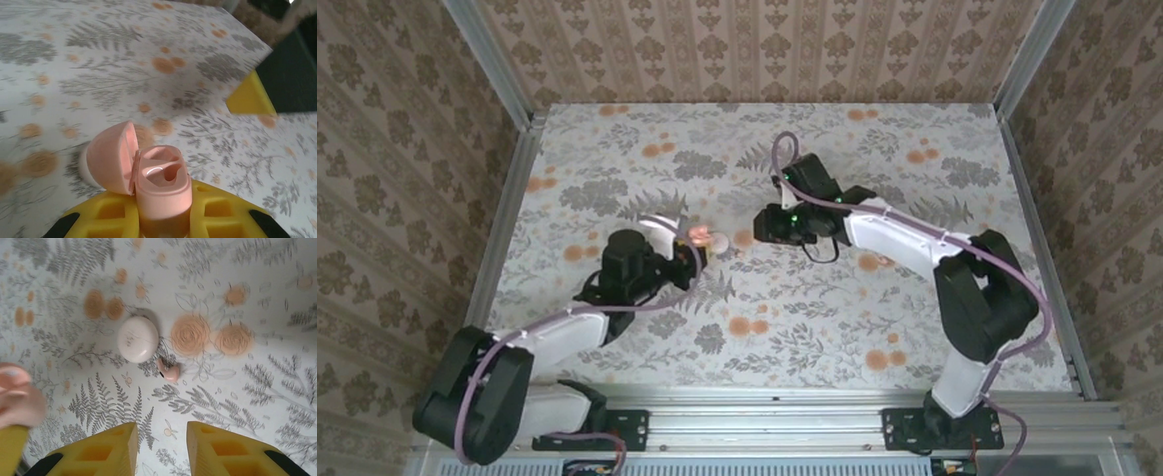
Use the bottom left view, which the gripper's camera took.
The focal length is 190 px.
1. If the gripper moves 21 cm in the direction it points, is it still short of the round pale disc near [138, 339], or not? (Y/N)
N
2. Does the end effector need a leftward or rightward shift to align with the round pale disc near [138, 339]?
left
